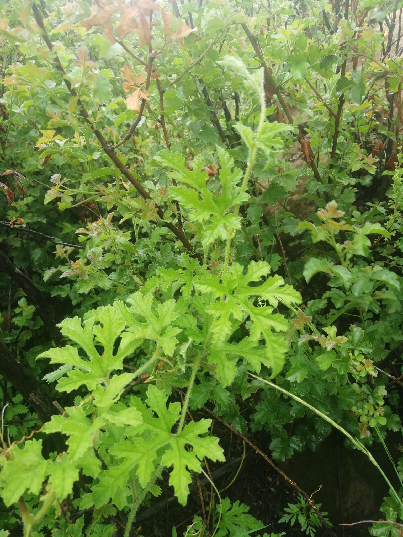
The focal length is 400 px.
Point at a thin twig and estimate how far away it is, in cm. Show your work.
Location: (276, 90)
Opposite edges: (244, 23), (321, 182)
Size in pixels = sqrt((321 - 244)^2 + (182 - 23)^2) = 177 px
Physical size ≈ 25.9 cm
Distance from the camera = focal length * physical size / size in pixels = 400 * 25.9 / 177 = 58.5 cm
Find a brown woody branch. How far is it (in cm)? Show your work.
Location: (107, 145)
Opposite edges: (32, 5), (200, 261)
Size in pixels = sqrt((200 - 32)^2 + (261 - 5)^2) = 306 px
Physical size ≈ 36.7 cm
Distance from the camera = focal length * physical size / size in pixels = 400 * 36.7 / 306 = 48.0 cm
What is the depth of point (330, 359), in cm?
46.7
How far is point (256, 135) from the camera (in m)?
0.353
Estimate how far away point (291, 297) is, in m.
0.367
